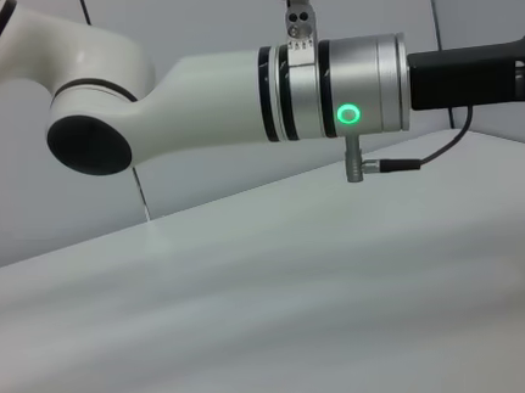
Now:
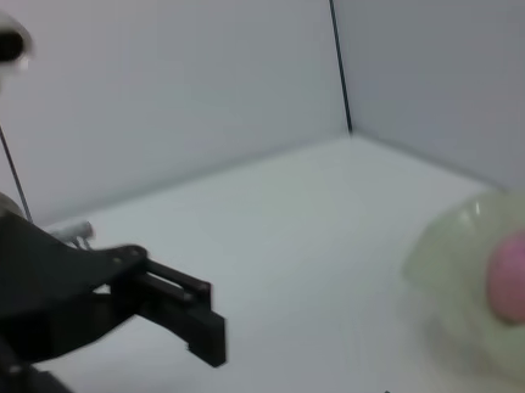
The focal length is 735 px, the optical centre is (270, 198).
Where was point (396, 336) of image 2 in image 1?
[522, 293]
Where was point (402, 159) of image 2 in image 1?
[509, 145]
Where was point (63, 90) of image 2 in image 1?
hidden
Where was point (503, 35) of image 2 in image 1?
out of view
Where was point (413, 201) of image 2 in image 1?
out of view
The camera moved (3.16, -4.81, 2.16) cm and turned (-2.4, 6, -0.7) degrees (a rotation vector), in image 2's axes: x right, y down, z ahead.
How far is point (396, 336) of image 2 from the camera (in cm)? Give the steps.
Match in image 1: (522, 293)
Lens distortion: small
Corrected for the turn = (522, 293) rotated by (2.4, -6, 0.7) degrees = (437, 262)
Parallax in y = 262 − 336 = -74 px
Pixels from centre = 262 − 198 = 64 px
Depth = (focal length × move down − pixels from centre × move ahead) / parallax = (735 × (-4.81) − 64 × 2.16) / (-74) = (-3535.35 − 138.24) / (-74) = -3673.59 / (-74) = 49.6 cm
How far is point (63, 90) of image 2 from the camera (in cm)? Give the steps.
Match in image 1: hidden, so can't triangulate
Depth ≈ 77.6 cm
